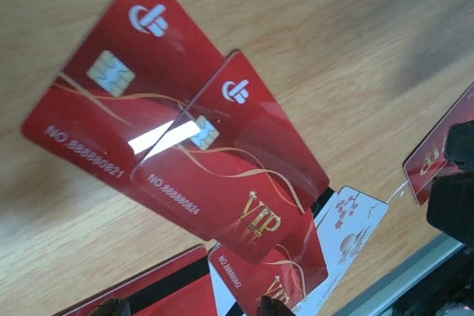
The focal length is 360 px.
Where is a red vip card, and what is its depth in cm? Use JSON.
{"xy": [145, 58], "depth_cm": 9.9}
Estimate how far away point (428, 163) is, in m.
0.21
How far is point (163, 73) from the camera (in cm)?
10.3
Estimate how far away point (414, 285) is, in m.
0.29
